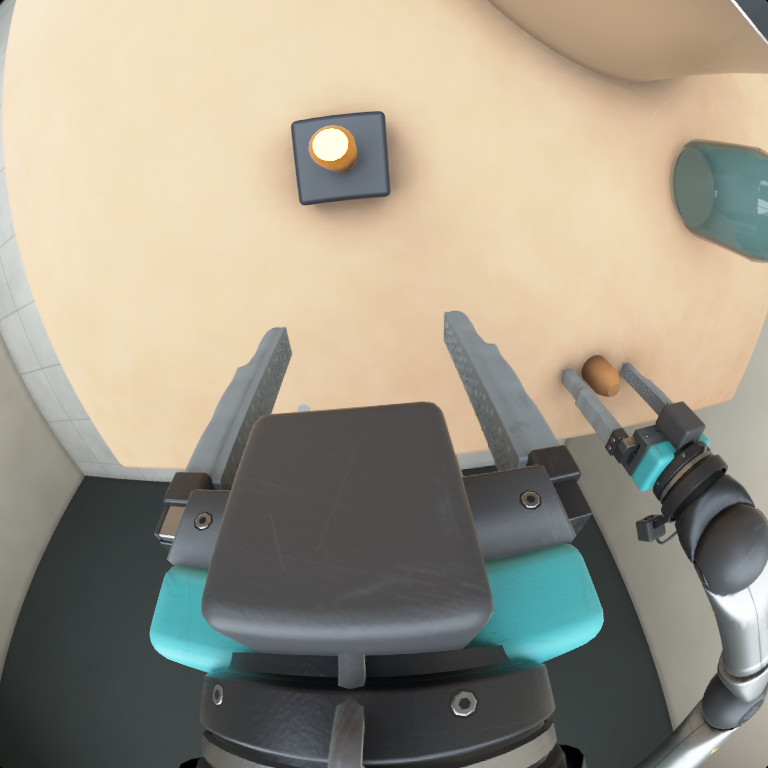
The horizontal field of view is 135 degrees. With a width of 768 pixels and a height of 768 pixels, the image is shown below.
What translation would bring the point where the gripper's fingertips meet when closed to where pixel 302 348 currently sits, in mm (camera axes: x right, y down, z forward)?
(-63, -5, 116)

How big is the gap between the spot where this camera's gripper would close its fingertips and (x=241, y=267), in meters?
0.145

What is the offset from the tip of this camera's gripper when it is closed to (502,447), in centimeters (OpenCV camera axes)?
(4.4, 4.5, -7.5)

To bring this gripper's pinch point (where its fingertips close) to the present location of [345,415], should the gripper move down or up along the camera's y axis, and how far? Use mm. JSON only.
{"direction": "down", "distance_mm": 31}

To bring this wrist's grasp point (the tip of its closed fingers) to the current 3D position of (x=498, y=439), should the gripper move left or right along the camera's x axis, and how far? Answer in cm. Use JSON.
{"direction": "right", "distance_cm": 4.5}

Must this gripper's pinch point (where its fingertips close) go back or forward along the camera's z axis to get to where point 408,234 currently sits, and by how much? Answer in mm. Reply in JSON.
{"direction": "forward", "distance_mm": 65}

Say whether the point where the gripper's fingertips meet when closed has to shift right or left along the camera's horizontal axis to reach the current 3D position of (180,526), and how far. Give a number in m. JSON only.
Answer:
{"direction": "left", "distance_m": 0.034}

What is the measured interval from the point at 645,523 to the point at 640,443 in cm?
9.7

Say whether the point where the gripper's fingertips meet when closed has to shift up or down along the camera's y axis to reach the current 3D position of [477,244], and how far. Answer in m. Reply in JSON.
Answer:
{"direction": "up", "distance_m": 0.085}

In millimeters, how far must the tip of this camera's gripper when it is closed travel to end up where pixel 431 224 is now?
122

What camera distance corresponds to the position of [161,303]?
245mm

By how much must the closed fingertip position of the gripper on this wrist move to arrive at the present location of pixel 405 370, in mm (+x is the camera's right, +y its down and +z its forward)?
(29, 14, 135)

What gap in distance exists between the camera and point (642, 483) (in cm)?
19.9

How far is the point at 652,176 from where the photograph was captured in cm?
19.0

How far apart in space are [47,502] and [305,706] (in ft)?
8.224

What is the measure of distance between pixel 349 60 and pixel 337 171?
10.8 cm

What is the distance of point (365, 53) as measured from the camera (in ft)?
0.481

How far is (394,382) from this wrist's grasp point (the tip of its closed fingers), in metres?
0.146

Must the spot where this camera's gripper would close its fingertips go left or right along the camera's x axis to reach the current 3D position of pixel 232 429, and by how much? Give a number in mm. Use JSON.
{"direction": "left", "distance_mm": 40}

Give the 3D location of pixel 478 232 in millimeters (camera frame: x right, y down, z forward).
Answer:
(75, -120, 232)
